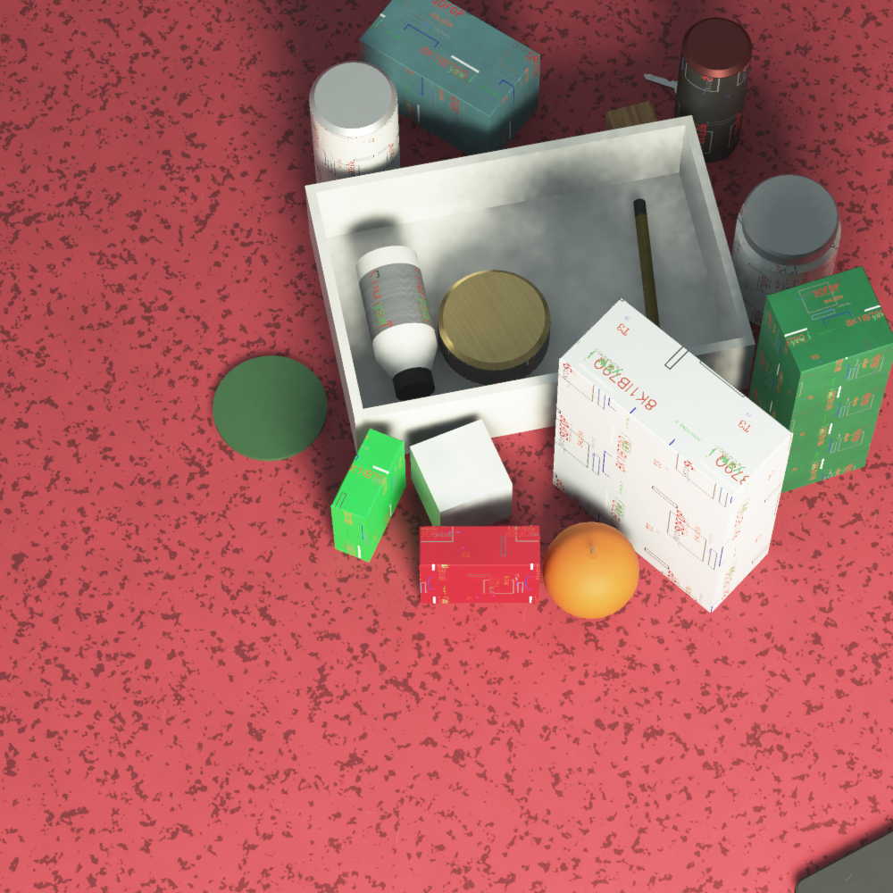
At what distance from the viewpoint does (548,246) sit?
2.442 m

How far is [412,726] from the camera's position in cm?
227.9

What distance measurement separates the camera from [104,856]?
2240 mm

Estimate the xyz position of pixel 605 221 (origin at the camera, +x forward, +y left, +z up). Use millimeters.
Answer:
(2450, -123, 174)

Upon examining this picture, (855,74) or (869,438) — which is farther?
(855,74)

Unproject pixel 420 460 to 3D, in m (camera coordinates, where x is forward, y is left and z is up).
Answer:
(2.306, 0.019, -0.010)

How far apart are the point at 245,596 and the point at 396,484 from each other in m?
0.139

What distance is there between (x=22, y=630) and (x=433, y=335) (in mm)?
376

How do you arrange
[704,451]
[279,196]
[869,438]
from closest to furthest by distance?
[704,451], [869,438], [279,196]

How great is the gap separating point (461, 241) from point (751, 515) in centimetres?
37.3

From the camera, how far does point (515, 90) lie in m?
2.425

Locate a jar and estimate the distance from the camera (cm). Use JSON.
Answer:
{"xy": [784, 238], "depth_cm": 231.4}

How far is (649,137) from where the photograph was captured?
241.0 centimetres

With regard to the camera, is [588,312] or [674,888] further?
[588,312]

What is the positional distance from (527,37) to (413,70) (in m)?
0.142

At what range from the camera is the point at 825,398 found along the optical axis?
222.2cm

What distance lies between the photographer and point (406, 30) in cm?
243.8

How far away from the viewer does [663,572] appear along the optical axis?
2.324 m
